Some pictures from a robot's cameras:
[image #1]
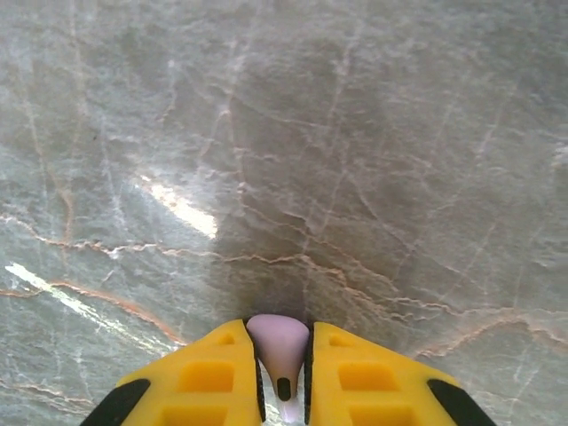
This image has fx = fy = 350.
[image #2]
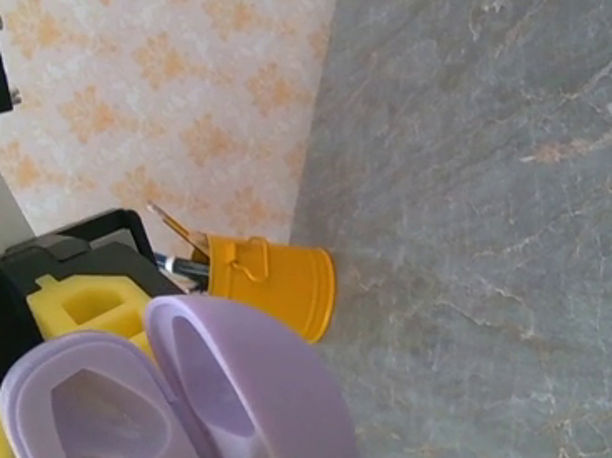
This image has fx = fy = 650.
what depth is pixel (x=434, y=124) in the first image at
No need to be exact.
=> The depth is 7 centimeters.
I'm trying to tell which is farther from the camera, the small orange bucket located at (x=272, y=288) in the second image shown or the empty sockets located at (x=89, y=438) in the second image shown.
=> Farther: the small orange bucket
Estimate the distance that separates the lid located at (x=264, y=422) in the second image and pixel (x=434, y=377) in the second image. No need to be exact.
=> I get 36 centimeters.
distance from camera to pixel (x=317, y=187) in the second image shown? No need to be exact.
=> Maybe 67 centimeters.
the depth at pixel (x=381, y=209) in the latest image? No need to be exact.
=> Pixel (x=381, y=209) in the latest image sits about 53 centimeters away.
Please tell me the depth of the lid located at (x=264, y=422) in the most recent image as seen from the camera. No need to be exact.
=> About 8 centimeters from the camera.
